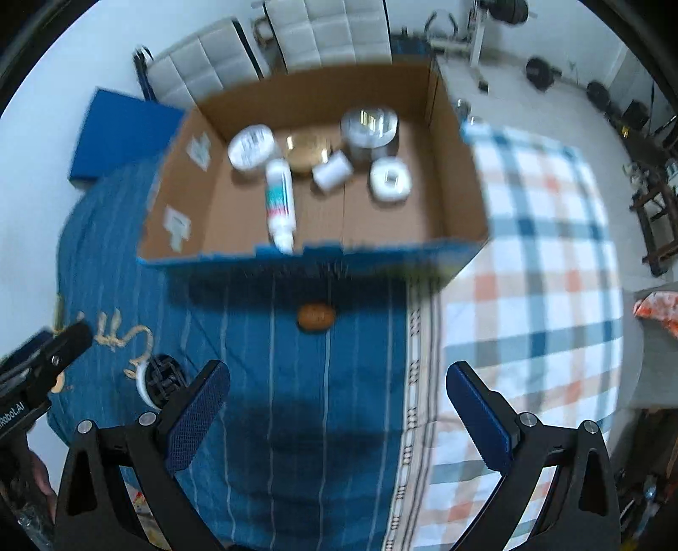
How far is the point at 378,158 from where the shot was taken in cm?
27.5

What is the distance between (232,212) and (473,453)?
1.428 ft

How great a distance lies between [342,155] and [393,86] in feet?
0.391

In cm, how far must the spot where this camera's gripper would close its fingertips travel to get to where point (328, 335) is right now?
14.8

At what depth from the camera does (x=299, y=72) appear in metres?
0.233

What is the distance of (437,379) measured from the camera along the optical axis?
248 millimetres

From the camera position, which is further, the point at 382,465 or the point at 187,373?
the point at 187,373

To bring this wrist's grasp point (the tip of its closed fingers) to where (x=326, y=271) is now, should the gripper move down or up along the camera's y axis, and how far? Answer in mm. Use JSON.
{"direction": "up", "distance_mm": 50}

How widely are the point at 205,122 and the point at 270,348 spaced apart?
1.100ft

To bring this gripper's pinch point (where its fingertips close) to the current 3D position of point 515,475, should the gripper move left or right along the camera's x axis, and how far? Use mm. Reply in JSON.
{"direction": "right", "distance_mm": 44}

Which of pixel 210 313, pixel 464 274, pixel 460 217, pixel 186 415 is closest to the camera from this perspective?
pixel 186 415

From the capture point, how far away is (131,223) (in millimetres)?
360

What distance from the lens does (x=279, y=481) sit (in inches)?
9.78

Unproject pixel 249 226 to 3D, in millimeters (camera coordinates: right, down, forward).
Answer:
(-117, -77, 317)

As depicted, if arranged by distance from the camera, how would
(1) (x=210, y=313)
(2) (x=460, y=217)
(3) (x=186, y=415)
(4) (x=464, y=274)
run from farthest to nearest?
(1) (x=210, y=313), (4) (x=464, y=274), (2) (x=460, y=217), (3) (x=186, y=415)

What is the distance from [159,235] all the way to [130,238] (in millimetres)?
206

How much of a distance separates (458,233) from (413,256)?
8.1 centimetres

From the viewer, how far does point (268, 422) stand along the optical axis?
0.873ft

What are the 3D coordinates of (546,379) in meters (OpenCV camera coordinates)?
(0.251, 0.113, 0.222)

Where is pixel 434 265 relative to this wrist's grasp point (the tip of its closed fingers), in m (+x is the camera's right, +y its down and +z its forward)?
(0.079, -0.054, 0.080)

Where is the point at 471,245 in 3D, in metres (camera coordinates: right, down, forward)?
(0.089, -0.028, 0.156)

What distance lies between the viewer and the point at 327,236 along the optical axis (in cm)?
29.6

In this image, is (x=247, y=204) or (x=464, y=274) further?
(x=247, y=204)

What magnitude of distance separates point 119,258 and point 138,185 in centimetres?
15.1

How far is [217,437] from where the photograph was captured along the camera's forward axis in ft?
0.888

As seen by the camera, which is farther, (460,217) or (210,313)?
(210,313)

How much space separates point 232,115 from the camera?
0.292 meters
